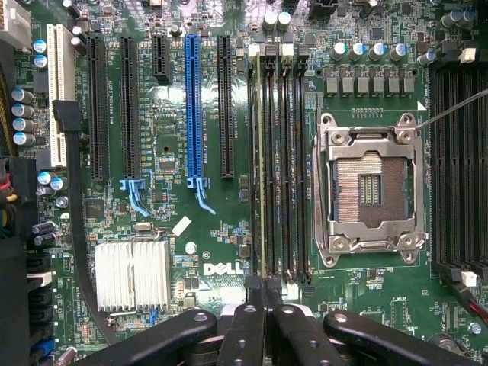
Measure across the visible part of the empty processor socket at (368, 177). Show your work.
Physical size ≈ 8.3 cm
Edge pixels: (366, 127), (371, 251)
Size in the image = √((371 - 366)² + (251 - 127)²) = 124 px
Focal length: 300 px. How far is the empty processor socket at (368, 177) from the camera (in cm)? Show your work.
Depth = focal length · physical size / size in the image = 300 · 8.3 / 124 = 20.1 cm
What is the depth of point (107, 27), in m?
0.194
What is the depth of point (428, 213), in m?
0.206
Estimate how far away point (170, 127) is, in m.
0.197
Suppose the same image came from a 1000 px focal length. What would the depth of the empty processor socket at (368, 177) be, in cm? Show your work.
Depth = focal length · physical size / size in the image = 1000 · 8.3 / 124 = 66.9 cm
